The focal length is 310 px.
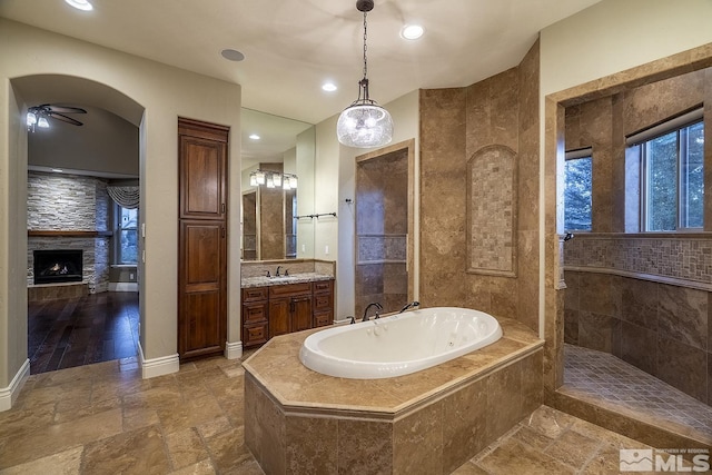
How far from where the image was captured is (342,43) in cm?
268

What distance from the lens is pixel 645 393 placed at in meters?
2.48

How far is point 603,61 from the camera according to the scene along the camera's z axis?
7.24ft

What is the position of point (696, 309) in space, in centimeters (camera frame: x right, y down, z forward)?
(270, 57, 244)

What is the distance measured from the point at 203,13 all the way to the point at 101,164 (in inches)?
223

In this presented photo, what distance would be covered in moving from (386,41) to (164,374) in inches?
146

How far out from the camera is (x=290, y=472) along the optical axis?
1.53 m

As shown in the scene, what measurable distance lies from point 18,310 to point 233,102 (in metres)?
2.71

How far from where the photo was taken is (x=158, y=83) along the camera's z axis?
297 centimetres

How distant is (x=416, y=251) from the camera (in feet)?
11.6

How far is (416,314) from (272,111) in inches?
127

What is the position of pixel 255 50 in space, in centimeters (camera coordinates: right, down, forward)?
(-90, -168, 276)

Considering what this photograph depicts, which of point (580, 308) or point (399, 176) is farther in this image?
point (399, 176)

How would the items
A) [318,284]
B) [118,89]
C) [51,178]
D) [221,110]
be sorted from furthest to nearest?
[51,178] > [318,284] > [221,110] > [118,89]

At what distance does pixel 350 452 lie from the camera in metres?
1.49

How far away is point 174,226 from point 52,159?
5.03m

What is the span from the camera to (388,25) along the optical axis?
7.97 feet

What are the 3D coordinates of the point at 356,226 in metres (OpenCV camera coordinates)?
(0.01, -0.16, 4.43)

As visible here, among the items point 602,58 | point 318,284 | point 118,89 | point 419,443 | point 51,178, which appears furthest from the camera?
point 51,178

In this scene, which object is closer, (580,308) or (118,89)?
(118,89)

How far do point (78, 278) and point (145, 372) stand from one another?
5.88 m

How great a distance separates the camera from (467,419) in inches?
72.4

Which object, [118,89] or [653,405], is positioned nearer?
[653,405]
